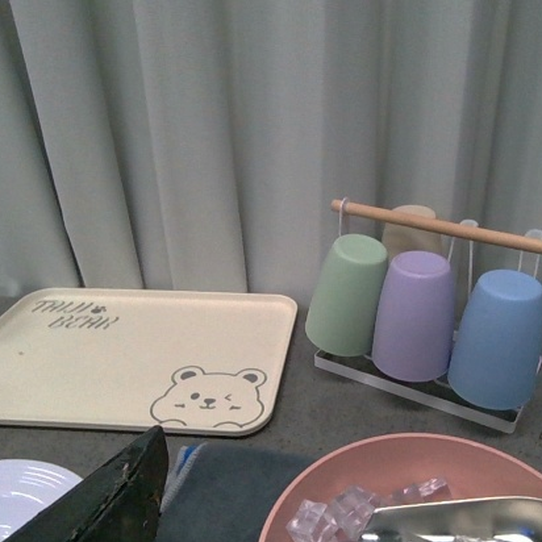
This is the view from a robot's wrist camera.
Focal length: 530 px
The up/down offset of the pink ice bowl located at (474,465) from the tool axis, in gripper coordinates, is 19.6cm down.
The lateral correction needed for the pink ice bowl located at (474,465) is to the right.
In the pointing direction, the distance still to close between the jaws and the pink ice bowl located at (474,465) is 18.7cm.
